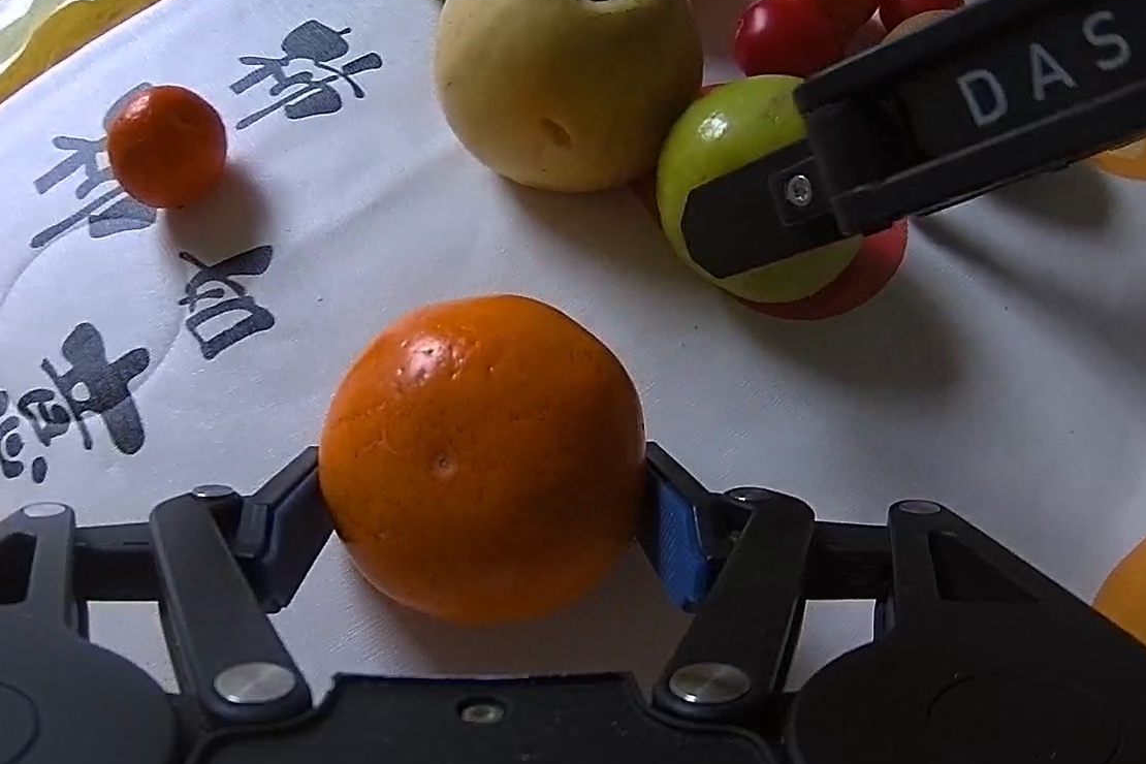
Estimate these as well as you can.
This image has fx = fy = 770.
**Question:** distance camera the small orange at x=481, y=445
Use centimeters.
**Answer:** 11.4

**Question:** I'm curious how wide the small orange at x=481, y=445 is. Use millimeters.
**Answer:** 54

